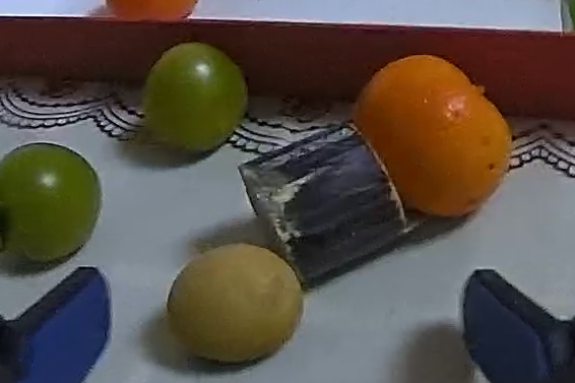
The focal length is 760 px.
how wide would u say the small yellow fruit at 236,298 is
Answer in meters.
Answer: 0.031 meters.
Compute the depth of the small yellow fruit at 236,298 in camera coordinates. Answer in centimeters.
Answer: 16.2 centimeters.
